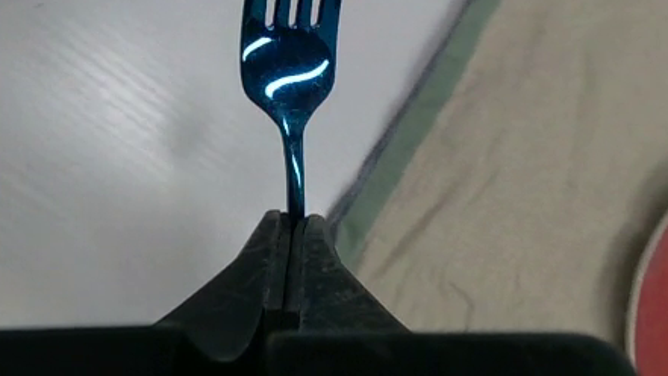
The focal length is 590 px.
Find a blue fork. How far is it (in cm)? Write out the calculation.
Position in the image: (294, 58)
Edge pixels: (243, 24), (336, 38)
Span in pixels = √((336 − 243)² + (38 − 24)²) = 94 px
Real span ≈ 2.2 cm
Distance = focal length × real span / span in pixels = 590 × 2.2 / 94 = 13.8 cm
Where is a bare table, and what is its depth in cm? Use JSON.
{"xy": [29, 58], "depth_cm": 25.3}
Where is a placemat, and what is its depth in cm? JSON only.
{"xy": [559, 132], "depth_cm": 32.9}
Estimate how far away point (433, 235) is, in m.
0.301
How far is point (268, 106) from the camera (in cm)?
13.8
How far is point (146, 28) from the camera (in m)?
0.269
